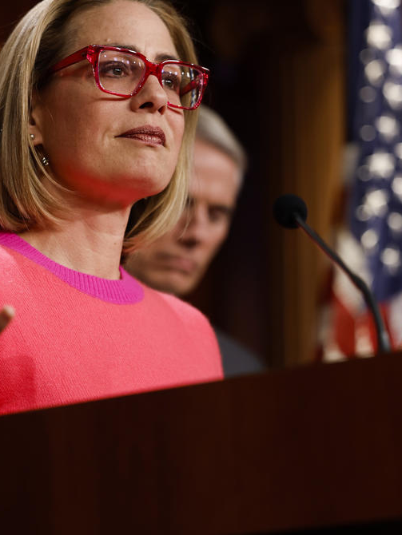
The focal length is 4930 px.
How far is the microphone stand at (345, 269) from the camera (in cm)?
429.7
